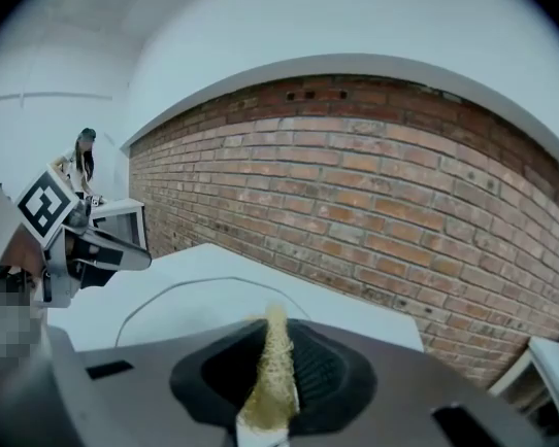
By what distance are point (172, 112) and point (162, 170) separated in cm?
44.9

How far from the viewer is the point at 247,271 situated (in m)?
0.477

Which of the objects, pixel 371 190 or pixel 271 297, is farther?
pixel 371 190

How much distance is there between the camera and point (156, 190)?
43.30 inches

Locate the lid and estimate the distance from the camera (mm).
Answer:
[190,303], 298 mm

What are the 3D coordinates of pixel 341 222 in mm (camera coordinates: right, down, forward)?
(206, -4, 496)

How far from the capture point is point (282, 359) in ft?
0.269

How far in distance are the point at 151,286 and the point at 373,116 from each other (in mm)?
806

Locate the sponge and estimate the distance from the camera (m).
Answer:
(271,378), 0.071 m

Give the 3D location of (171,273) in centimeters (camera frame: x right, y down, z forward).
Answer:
(-31.7, 14.0, 38.6)

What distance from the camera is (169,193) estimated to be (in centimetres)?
98.4

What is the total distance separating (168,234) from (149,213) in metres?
0.453

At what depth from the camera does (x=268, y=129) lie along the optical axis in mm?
577

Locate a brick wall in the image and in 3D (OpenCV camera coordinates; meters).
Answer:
(391, 203), at (0.340, -0.068, 0.417)

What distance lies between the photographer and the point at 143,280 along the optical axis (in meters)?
0.324

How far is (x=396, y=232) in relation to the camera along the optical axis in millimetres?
416

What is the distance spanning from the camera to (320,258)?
54.2cm

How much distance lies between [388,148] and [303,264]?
0.486 m

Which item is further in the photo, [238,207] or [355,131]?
[238,207]

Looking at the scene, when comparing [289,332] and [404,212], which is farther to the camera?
[404,212]
